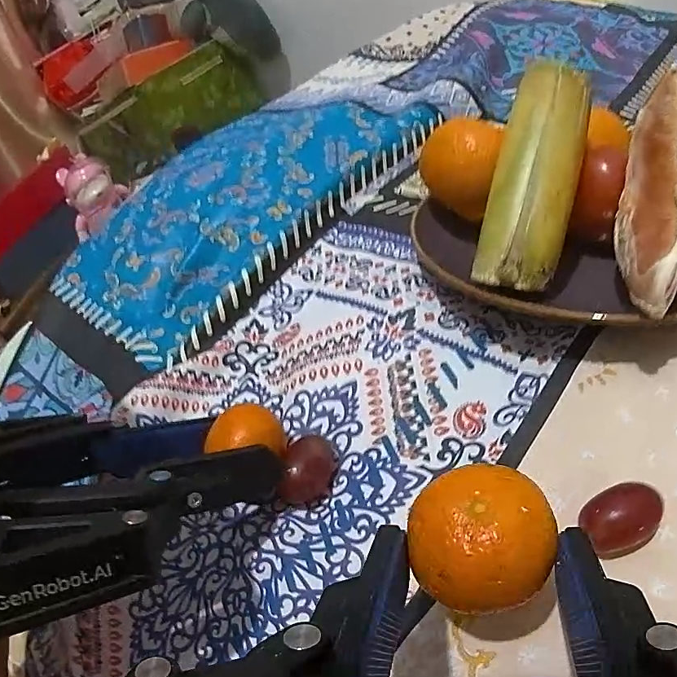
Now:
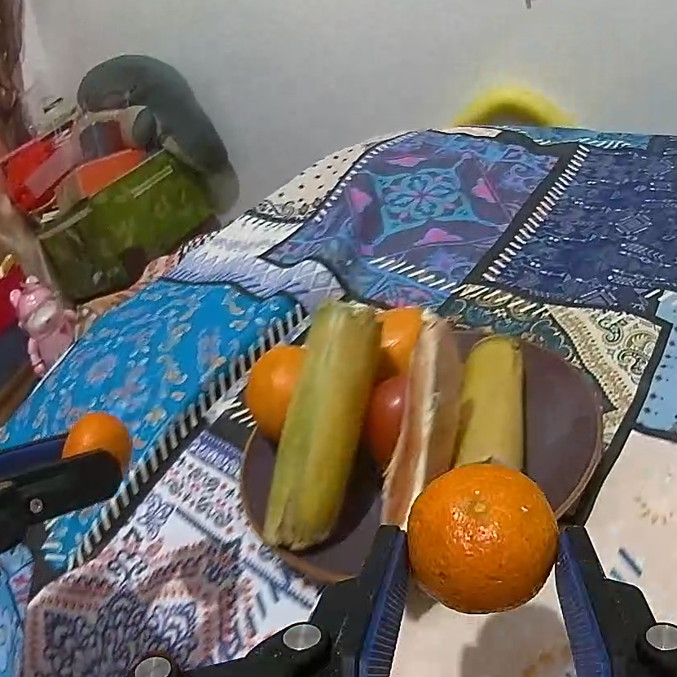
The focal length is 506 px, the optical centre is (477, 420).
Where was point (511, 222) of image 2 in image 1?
[636, 75]
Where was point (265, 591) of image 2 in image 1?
[452, 359]
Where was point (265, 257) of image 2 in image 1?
[384, 83]
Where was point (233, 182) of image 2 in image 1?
[284, 71]
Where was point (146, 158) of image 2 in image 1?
[194, 48]
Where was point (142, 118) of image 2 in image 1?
[191, 9]
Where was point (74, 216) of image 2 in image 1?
[118, 106]
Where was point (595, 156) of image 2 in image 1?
out of view
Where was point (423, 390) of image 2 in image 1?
out of view
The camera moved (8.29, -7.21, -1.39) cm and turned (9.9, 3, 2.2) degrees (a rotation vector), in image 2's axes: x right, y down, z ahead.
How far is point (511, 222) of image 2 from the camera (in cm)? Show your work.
In image 1: (636, 75)
Lens distortion: too large to triangulate
Estimated depth ≈ 44.1 cm
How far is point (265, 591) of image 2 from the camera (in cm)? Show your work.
In image 1: (452, 359)
Lens distortion: too large to triangulate
Estimated depth ≈ 22.2 cm
